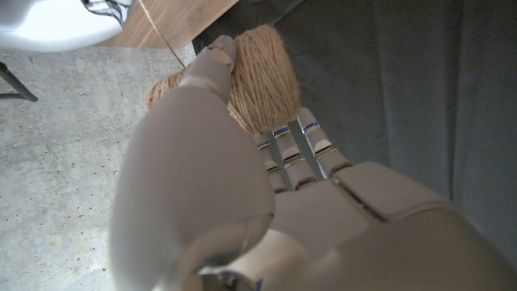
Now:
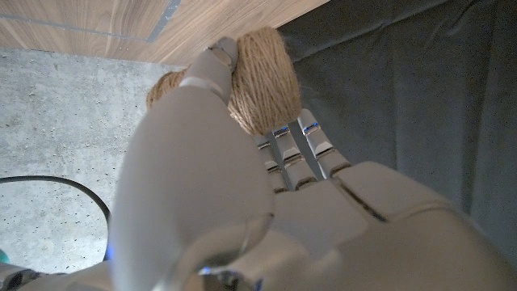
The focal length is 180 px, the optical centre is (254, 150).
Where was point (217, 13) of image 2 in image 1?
out of view
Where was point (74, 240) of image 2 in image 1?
[81, 233]
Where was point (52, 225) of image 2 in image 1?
[56, 221]
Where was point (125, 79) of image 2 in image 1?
[106, 67]
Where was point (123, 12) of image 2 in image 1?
out of view
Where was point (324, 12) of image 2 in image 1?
out of view
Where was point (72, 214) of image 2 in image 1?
[74, 208]
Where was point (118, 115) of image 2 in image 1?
[105, 106]
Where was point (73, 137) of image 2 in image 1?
[61, 131]
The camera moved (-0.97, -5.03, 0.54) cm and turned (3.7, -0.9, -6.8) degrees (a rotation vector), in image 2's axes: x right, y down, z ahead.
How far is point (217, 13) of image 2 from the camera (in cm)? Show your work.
Same point in image 1: out of view, so can't triangulate
Estimated depth ~ 39.8 cm
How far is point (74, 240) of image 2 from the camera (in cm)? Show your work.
Same point in image 1: (81, 233)
Lens distortion: small, but non-square pixels can throw off triangulation
Estimated depth ~ 62.6 cm
